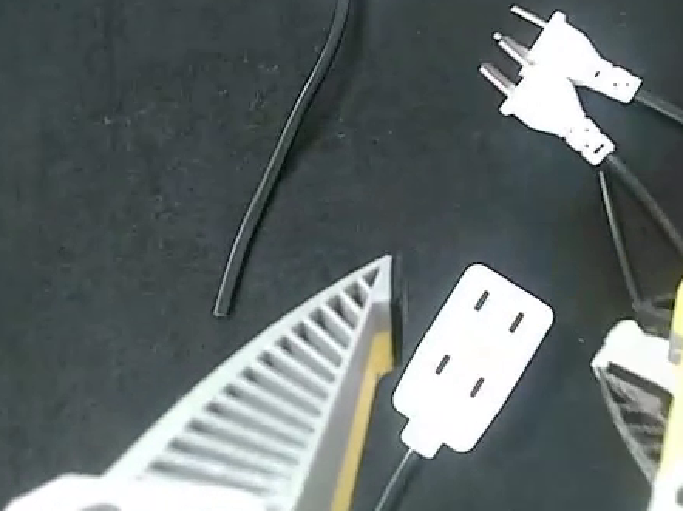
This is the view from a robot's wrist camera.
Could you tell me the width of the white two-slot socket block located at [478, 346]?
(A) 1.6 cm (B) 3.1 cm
B
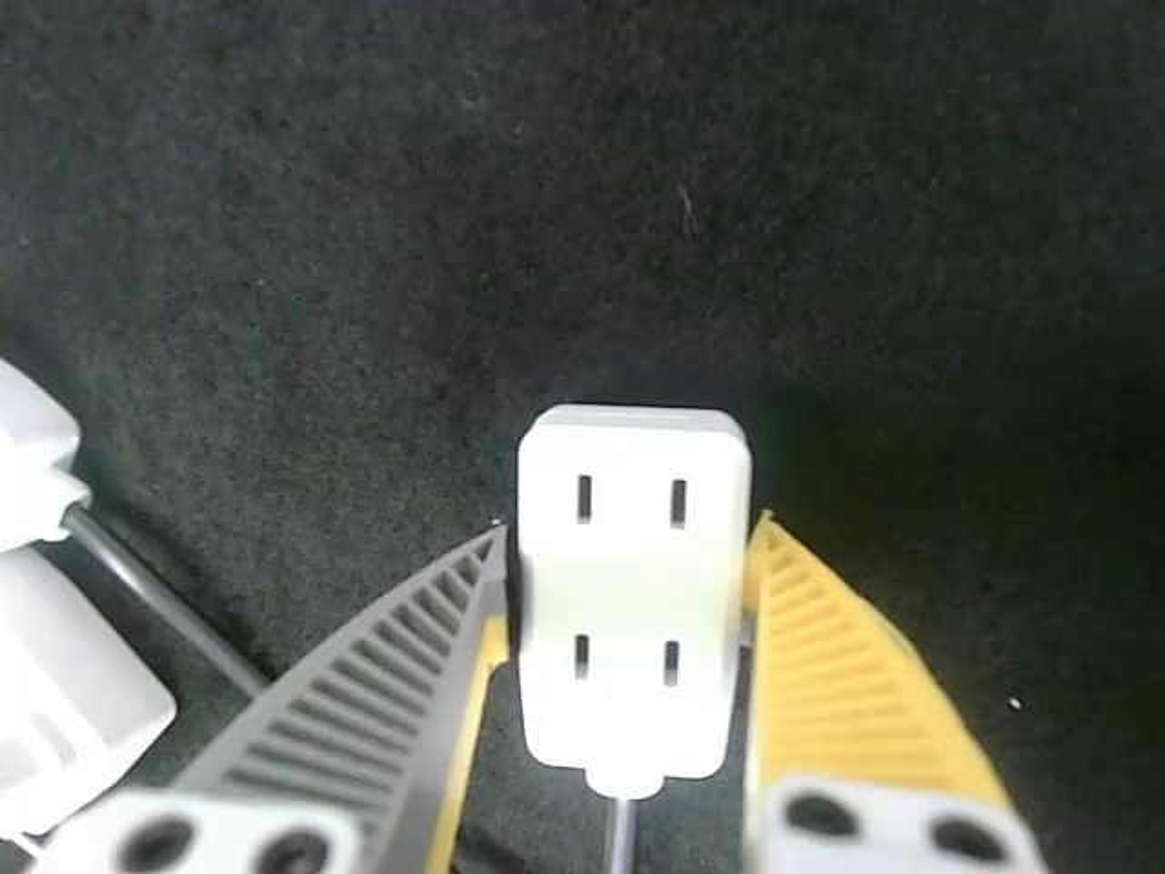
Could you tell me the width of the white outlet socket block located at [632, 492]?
2.9 cm.
